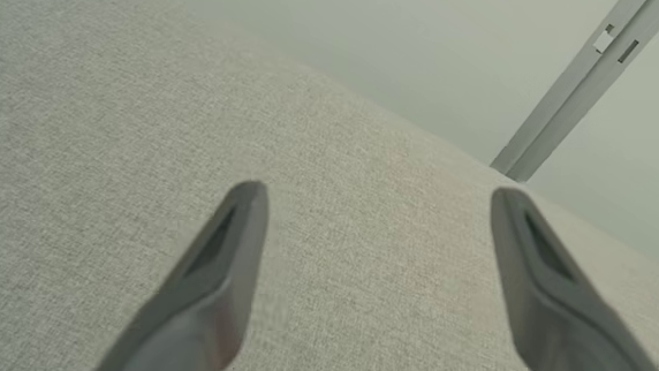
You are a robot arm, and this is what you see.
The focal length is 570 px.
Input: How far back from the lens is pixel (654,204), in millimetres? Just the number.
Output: 807
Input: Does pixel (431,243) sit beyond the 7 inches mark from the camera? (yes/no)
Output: yes
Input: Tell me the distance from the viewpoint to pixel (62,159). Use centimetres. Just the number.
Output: 26.1
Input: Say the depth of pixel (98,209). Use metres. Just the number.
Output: 0.250
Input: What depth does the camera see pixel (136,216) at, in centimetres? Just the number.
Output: 25.6
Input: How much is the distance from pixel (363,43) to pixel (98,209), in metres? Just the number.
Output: 0.553
